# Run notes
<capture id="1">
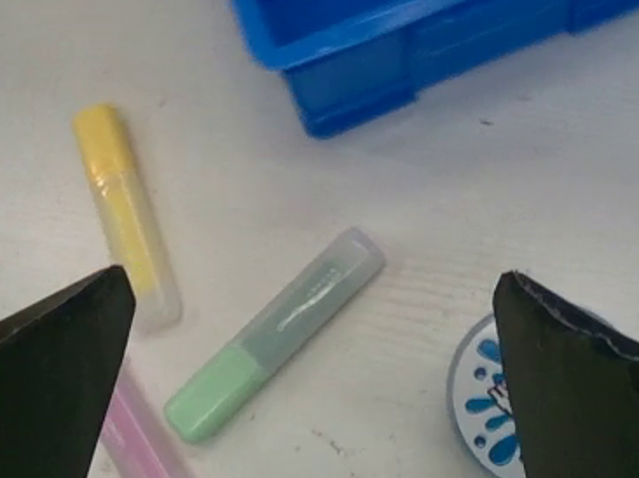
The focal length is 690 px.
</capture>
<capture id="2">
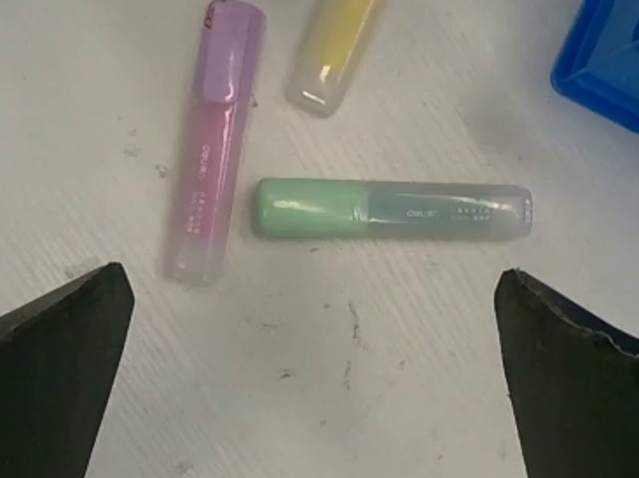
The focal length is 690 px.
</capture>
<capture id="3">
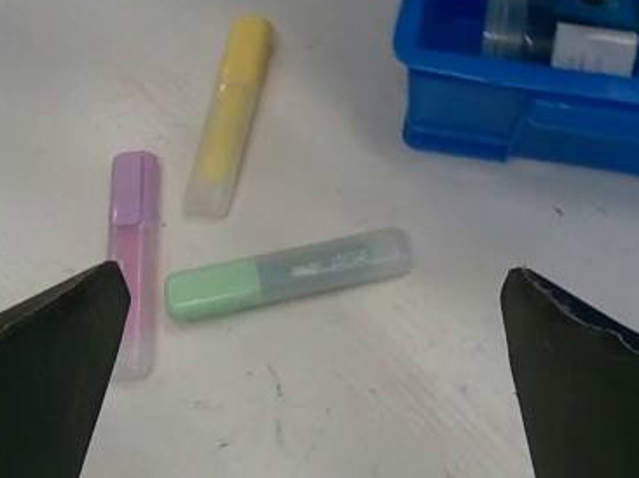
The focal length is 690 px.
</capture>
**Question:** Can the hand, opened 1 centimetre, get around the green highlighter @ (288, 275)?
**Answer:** no

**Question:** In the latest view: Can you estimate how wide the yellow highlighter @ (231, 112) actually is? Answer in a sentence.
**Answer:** To fit around the yellow highlighter @ (231, 112), the fingers should spread 2.4 centimetres.

